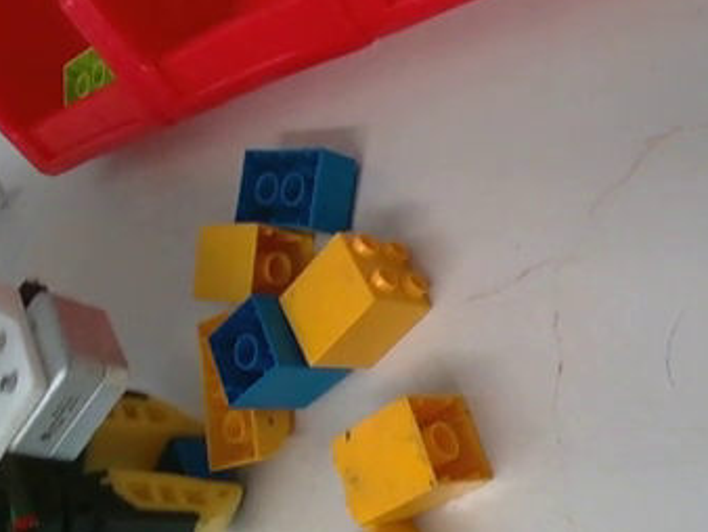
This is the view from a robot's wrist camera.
[request] What's the distance to point 547,283 from the camera position (centimeters)? No need to be exact.
[reply] about 27 cm
[request] Judging by depth only, is point 673,417 nearer to the viewer than point 231,97?
[reply] yes
[request] Out of point 520,419 and point 306,118, which is closer in?
[reply] point 520,419
[request] Give the depth of point 122,21 relative to the camera. [centimeters] No need to be exact.
[reply] about 36 cm
[request] What is the Euclidean distance between point 128,463 and point 306,118 (centimeters)? No need to be exact.
[reply] about 16 cm
